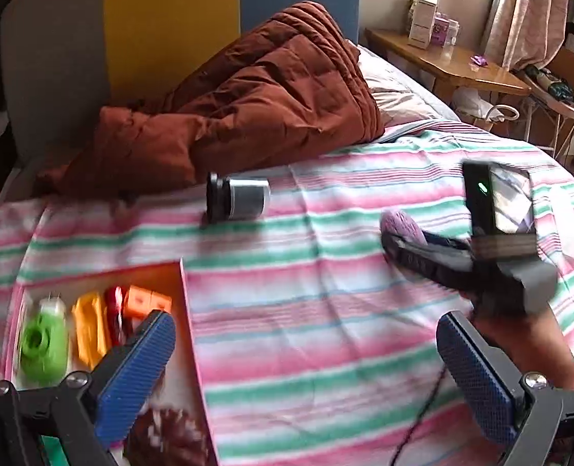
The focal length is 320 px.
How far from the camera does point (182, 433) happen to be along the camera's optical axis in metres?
0.17

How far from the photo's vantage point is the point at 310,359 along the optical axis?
252mm

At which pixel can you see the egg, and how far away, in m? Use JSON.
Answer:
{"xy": [402, 226], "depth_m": 0.330}

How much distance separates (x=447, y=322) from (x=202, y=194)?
0.33 meters

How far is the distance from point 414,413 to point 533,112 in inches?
77.73

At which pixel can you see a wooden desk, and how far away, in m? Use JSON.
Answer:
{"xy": [457, 61], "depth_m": 0.894}

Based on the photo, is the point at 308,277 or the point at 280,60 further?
the point at 280,60

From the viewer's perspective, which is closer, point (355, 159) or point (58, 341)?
point (58, 341)

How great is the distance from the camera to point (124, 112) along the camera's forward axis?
323 mm

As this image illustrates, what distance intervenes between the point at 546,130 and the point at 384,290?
6.579ft

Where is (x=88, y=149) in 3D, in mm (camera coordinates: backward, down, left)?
(-307, -95, 234)

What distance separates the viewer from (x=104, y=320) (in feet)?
0.76

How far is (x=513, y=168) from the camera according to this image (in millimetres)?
206

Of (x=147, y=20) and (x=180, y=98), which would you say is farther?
(x=147, y=20)

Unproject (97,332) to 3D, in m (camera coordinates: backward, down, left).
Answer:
(-0.220, 0.084, 0.158)

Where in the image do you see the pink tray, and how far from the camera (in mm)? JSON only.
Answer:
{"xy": [184, 369], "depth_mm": 232}

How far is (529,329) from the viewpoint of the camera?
17.6 centimetres

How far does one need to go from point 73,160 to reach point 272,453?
0.38 meters

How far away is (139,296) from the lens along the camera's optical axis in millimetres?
240

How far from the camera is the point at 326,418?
21.7 centimetres
